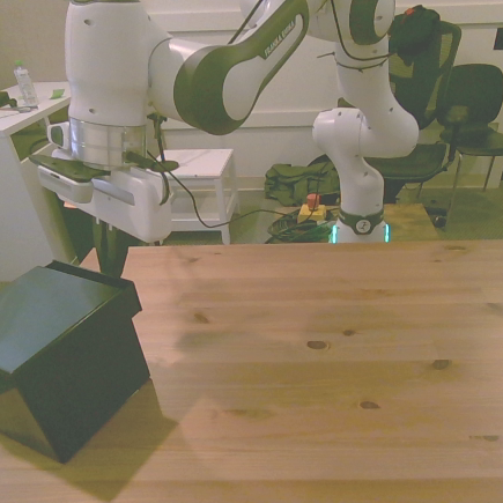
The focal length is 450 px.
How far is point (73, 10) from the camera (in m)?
0.464
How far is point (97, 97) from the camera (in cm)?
49.1
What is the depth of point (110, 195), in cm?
54.8
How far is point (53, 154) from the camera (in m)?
0.580
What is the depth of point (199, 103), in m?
0.507
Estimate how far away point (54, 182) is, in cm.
60.5
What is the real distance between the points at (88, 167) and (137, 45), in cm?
14.8
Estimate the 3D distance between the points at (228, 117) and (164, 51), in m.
0.108
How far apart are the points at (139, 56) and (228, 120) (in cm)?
11.4
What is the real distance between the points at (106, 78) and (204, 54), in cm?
10.6
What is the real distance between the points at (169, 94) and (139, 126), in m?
0.051
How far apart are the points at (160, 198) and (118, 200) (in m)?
0.059
